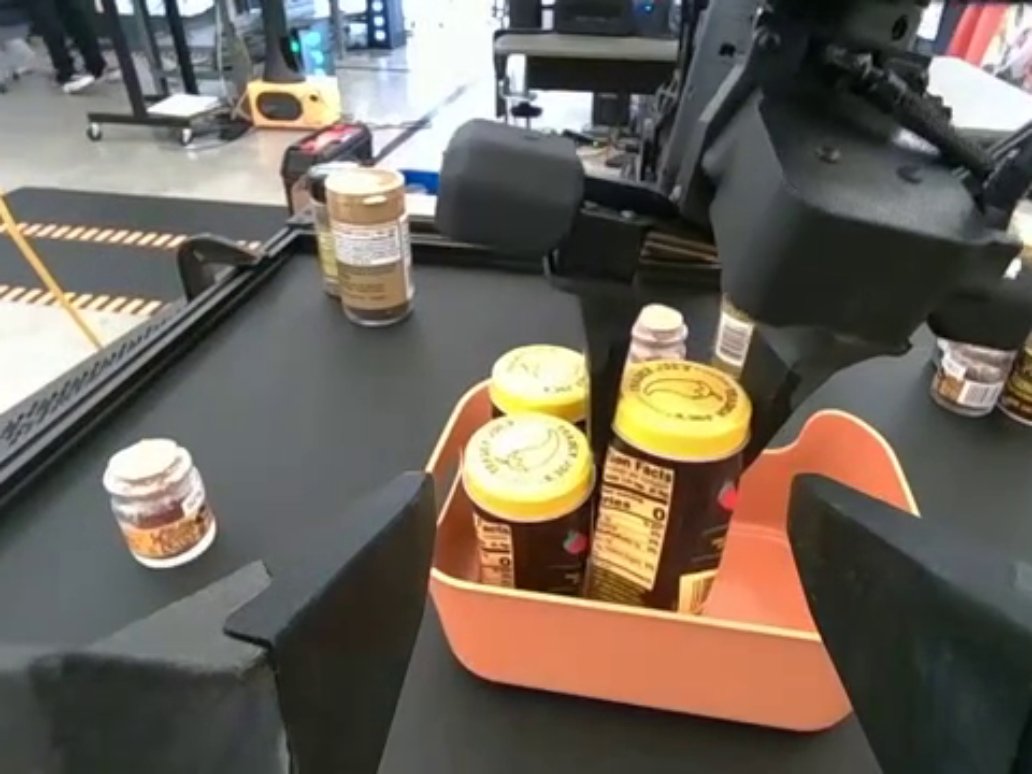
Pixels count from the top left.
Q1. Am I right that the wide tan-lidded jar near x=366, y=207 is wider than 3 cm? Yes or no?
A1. Yes

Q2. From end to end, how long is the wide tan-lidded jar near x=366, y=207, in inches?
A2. End to end, the wide tan-lidded jar near x=366, y=207 spans about 4.8 in.

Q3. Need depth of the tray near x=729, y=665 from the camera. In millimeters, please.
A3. The tray near x=729, y=665 lies at roughly 251 mm from the camera.

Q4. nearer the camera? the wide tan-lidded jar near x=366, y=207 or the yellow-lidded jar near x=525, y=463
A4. Of the wide tan-lidded jar near x=366, y=207 and the yellow-lidded jar near x=525, y=463, the one in front from the camera's view is the yellow-lidded jar.

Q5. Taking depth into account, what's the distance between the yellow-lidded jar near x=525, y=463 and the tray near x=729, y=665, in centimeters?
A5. The distance from the yellow-lidded jar near x=525, y=463 to the tray near x=729, y=665 is 10.4 cm.

